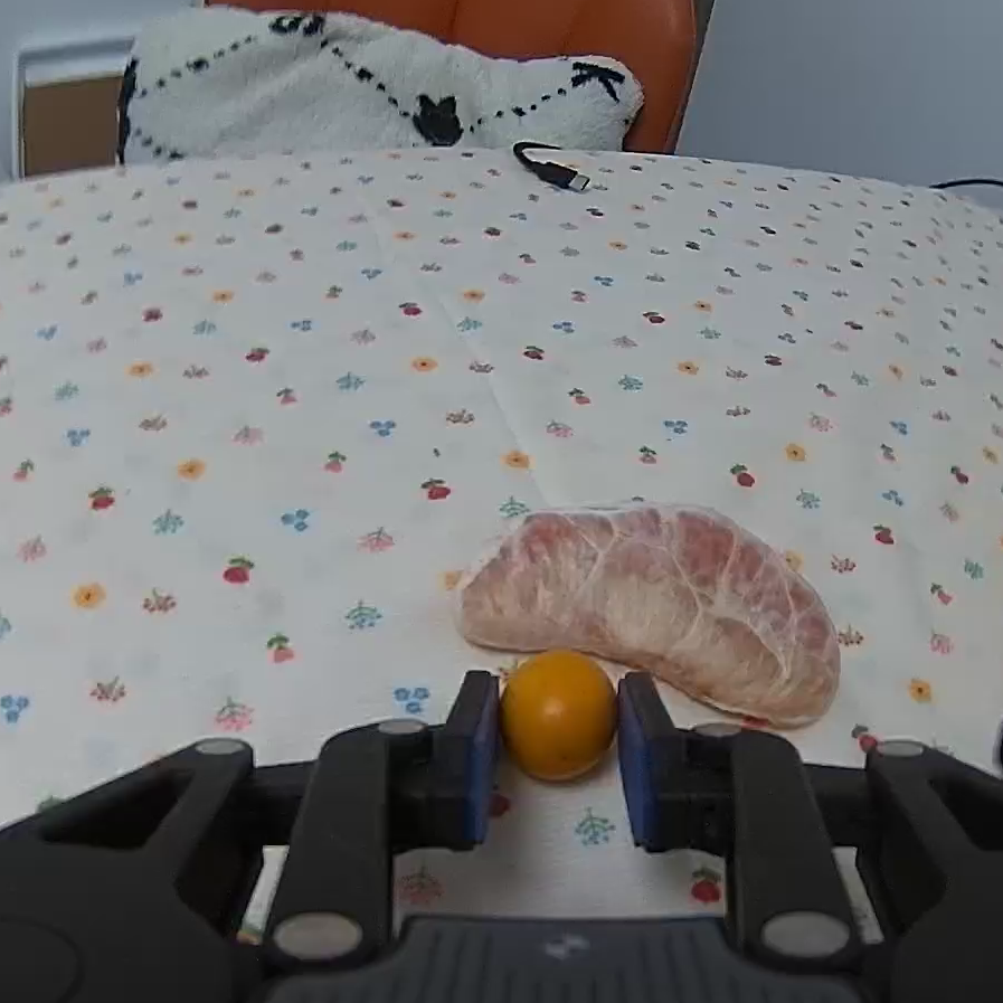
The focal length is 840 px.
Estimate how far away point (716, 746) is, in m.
0.11
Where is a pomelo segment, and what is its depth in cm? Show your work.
Location: (661, 603)
Endpoints: (496, 551), (839, 648)
Size in the image = √((839 − 496)² + (648 − 551)²) = 356 px
Actual size ≈ 8.1 cm
Distance = focal length × actual size / size in the image = 840 × 8.1 / 356 = 19.1 cm
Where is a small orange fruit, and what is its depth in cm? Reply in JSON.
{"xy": [557, 712], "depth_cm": 14.9}
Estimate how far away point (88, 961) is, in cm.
5.0
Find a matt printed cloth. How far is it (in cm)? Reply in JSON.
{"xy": [238, 377], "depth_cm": 23.5}
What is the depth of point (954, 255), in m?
0.42
